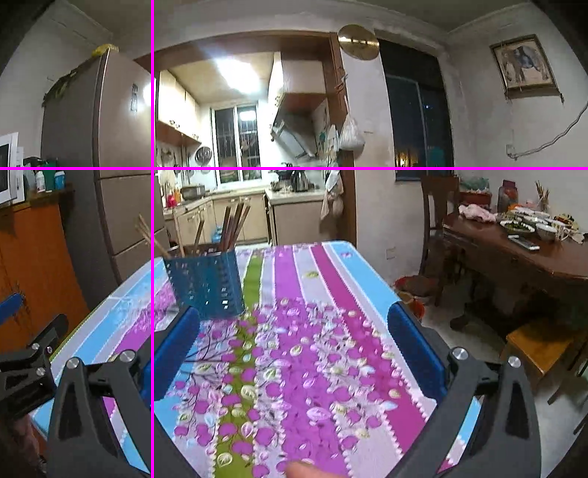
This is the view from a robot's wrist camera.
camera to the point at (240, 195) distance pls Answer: 3.16 metres
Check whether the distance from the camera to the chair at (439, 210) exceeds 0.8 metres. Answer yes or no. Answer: yes
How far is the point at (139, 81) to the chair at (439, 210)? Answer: 2.40 metres
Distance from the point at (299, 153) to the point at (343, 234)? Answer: 1.34 metres
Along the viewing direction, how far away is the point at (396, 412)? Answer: 0.20 metres
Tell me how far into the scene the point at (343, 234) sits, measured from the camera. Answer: 1.83 metres
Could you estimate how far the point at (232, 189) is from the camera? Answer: 3.38 metres
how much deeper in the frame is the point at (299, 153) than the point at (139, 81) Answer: 1.80 metres
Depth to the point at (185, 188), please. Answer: 2.84 metres
